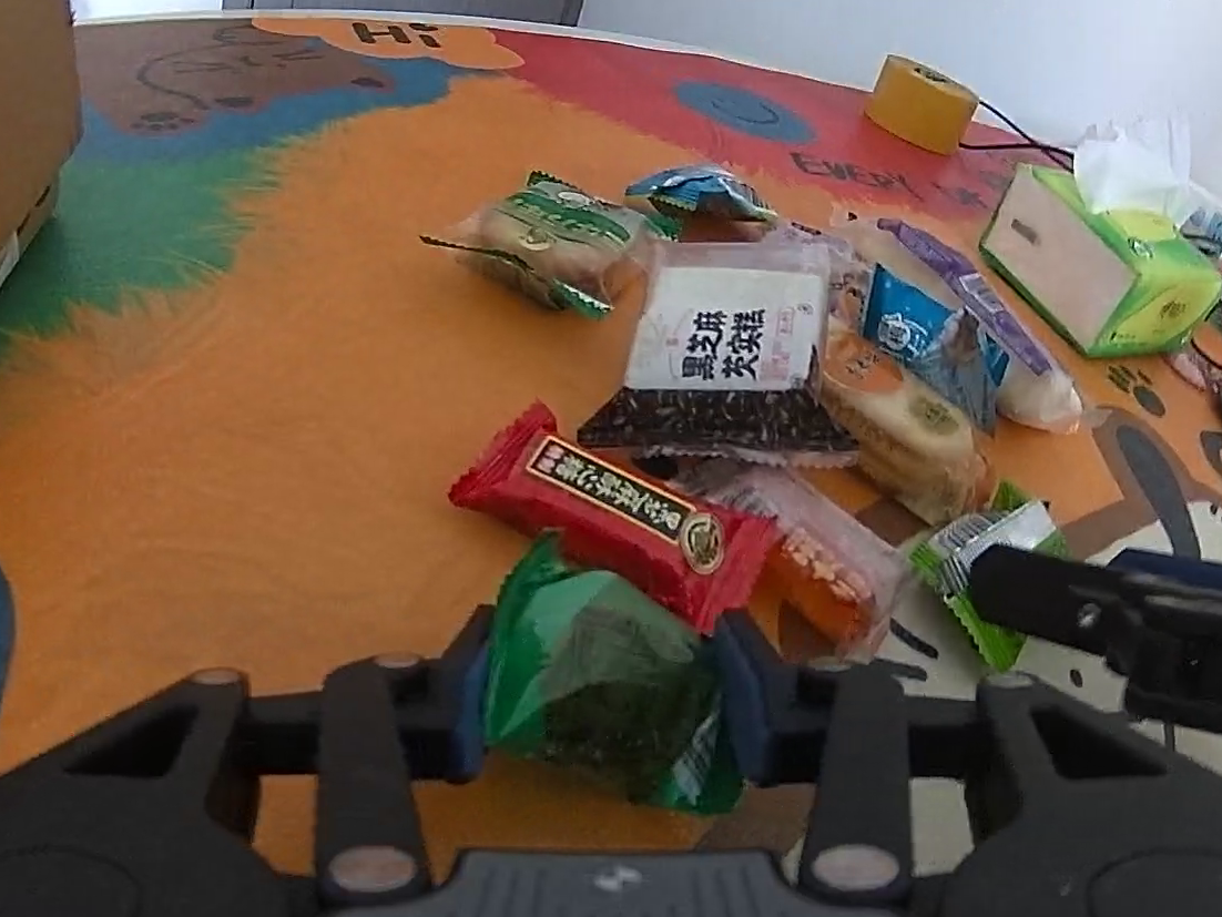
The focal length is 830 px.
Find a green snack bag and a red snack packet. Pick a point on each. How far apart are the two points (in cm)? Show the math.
Green snack bag: at (602, 683), depth: about 12.7 cm
Red snack packet: at (694, 558), depth: about 18.0 cm
Gap in the image plane: about 2.3 cm
Depth gap = 18.0 - 12.7 = 5.3 cm
Total distance = sqrt(gap in the image plane^2 + depth gap^2) = sqrt(2.3^2 + 5.3^2) = 5.8 cm
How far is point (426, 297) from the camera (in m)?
0.251
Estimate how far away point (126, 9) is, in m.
1.385
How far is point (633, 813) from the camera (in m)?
0.147
